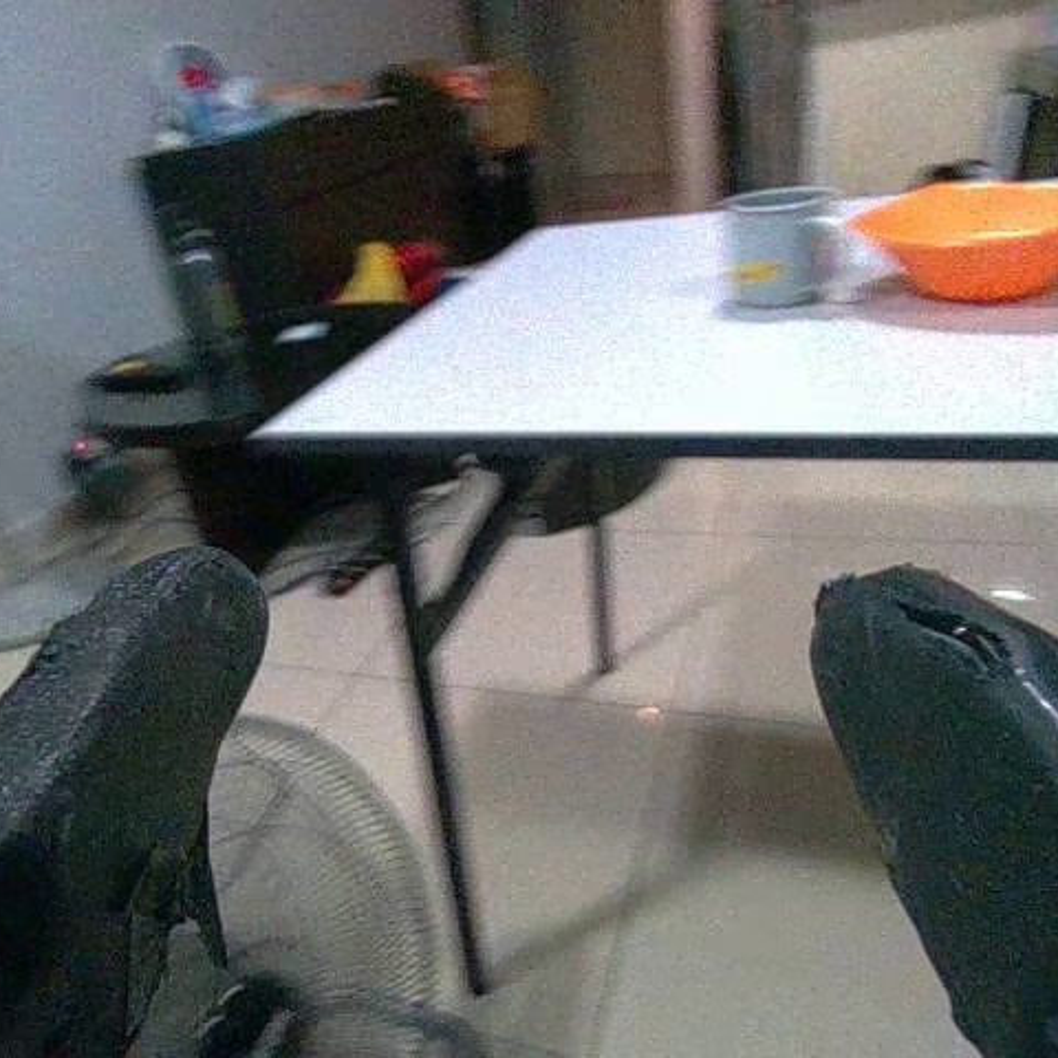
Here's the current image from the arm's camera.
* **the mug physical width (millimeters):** 77
